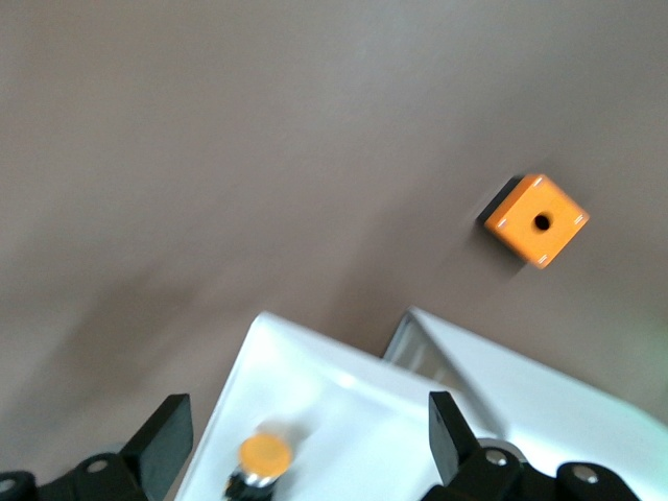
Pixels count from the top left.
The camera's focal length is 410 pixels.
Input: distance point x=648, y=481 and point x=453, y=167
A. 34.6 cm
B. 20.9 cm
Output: A
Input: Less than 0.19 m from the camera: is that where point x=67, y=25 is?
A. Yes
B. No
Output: B
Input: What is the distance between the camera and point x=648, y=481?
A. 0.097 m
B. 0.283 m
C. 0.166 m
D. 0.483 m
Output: B
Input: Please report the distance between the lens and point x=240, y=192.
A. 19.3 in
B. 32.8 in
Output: A
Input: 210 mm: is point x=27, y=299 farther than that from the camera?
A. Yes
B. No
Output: A
